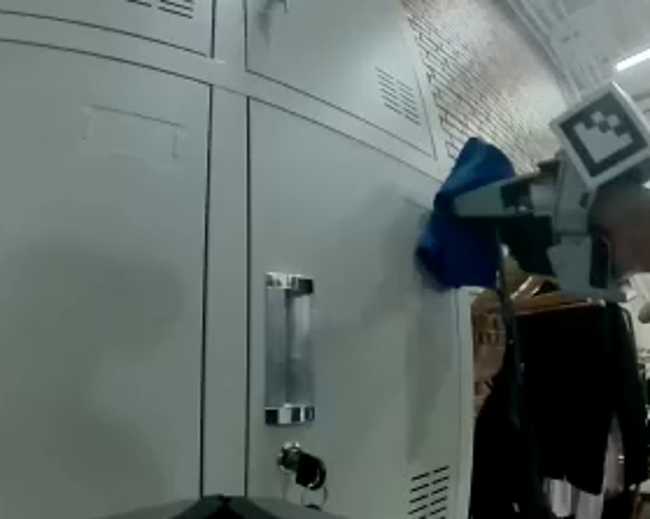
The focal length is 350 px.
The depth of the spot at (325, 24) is 39.9 cm.
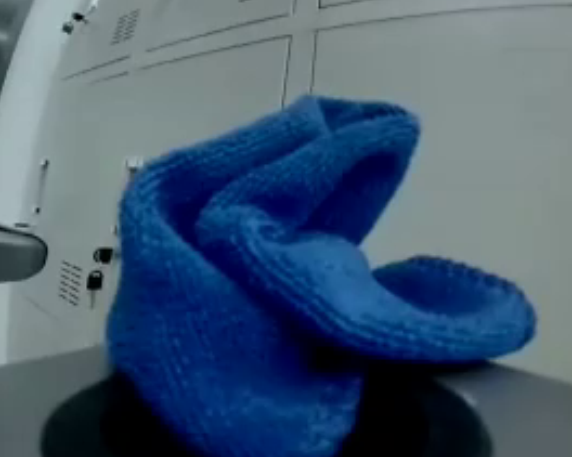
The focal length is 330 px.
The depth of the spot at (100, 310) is 42.9 cm.
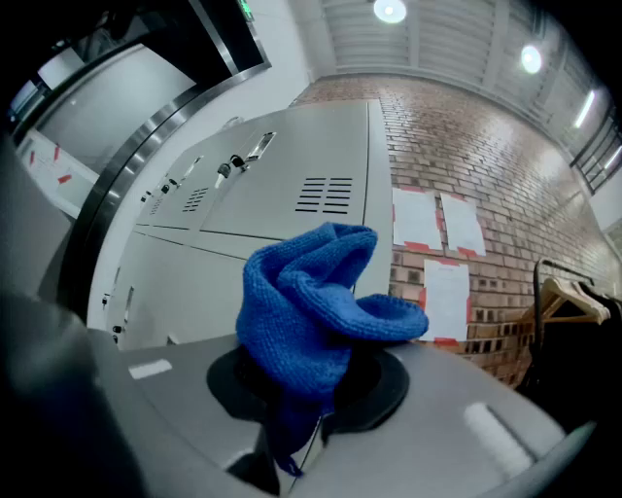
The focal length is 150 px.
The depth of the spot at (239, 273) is 16.4 cm.
